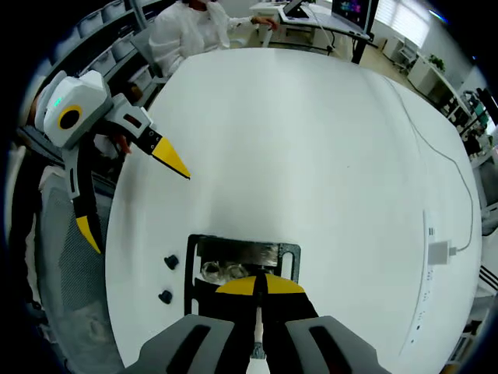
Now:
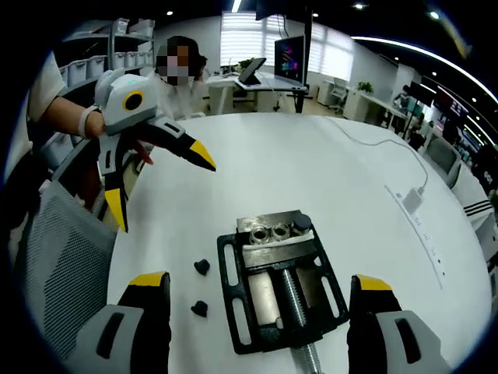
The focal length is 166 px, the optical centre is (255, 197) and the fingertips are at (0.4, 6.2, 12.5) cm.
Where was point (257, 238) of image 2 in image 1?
[209, 272]
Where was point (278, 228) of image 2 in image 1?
[234, 270]
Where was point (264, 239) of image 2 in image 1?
[216, 274]
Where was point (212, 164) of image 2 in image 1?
[186, 173]
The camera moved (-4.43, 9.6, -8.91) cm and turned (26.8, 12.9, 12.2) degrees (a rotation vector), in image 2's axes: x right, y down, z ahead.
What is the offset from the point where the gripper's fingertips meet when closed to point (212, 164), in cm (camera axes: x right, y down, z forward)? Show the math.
In image 1: (186, 173)
Lens distortion: small
With the camera's turn undone = (186, 173) rotated by (-26.8, -12.9, -12.2) degrees = (134, 279)
Shift in y = 279 - 164 = 115 px
Pixels from centre = 279 - 197 = 82 px
Depth = (focal length · move down - pixels from centre · move ahead) / shift = (166 · 9.6 - 82 · (-8.91)) / 115 = (1593.6 - (-730.62)) / 115 = 2324.22 / 115 = 20.2 cm
Right of the camera ≈ -5.5 cm
Down from the camera ≈ -4.1 cm
From the fingertips = (right, down, depth) - fingertips = (-5.5, -4.1, 20.2) - (0.4, 6.2, 12.5) = (-5.9, -10.3, 7.7) cm
Between the fingers? no
